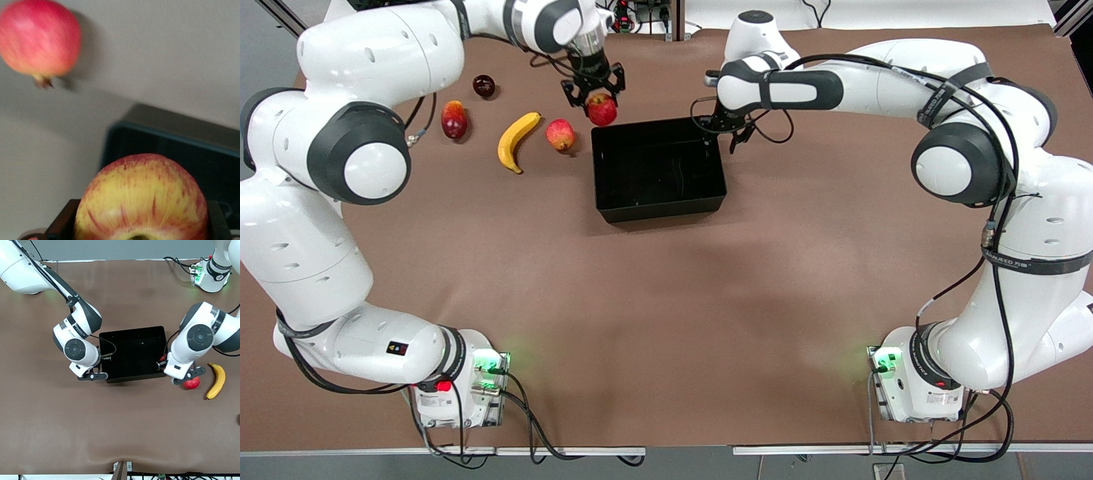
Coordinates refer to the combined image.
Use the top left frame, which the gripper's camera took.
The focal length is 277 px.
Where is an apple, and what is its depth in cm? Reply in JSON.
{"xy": [140, 216], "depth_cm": 12.2}
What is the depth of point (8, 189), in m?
0.367
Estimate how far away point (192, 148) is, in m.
0.340
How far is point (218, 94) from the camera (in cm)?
32.0
